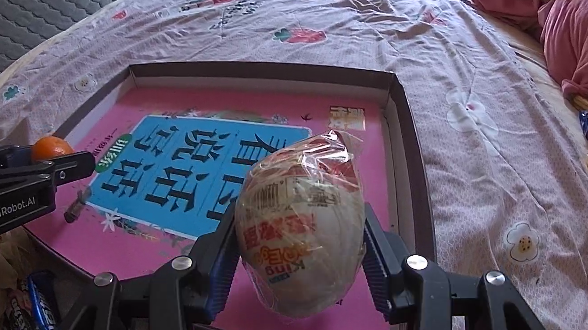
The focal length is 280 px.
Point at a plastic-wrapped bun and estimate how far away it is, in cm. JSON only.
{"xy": [301, 225], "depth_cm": 8.1}
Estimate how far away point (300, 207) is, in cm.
8.4
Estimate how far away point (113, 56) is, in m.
0.338
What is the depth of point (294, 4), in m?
0.494
